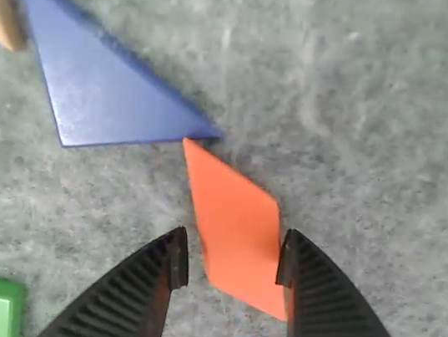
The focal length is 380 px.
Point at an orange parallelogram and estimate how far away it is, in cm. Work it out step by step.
Location: (235, 218)
Edges: (200, 235), (280, 221)
Size in pixels = sqrt((280 - 200)**2 + (235 - 221)**2) = 81 px
Actual size ~ 2.6 cm
Depth = focal length * actual size / size in pixels = 380 * 2.6 / 81 = 12.2 cm
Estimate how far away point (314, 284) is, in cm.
9.8
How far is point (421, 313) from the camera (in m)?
0.14
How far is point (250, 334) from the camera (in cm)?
14.6
